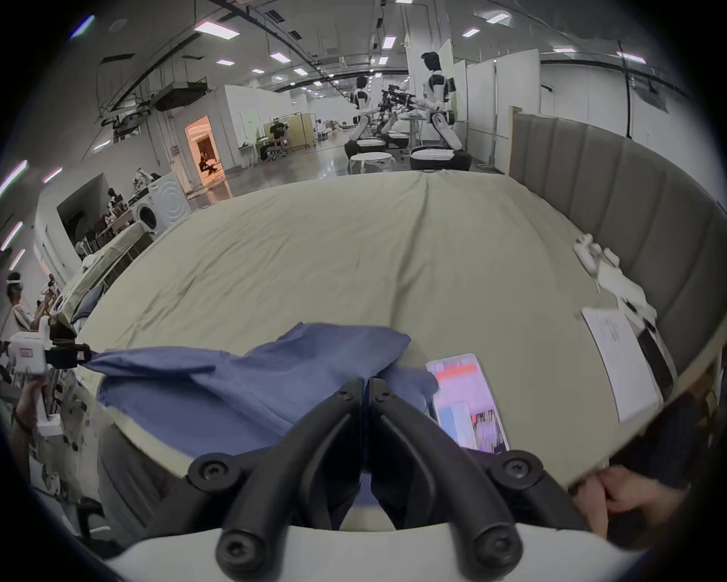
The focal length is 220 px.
distance from camera to the phone at pixel 465,401? In mm, please. Tell me briefly. Answer: Roughly 198 millimetres.
Of the point at 429,322 and the point at 290,124, which lies nearer to the camera? Tell me briefly. Answer: The closer one is the point at 429,322.
Of the point at 276,246 and the point at 380,258, which lies nearer to the camera? Tell me briefly. Answer: The point at 380,258 is closest.
Is the distance from the camera to the point at 227,241 greater than the distance to the point at 334,139? Answer: no
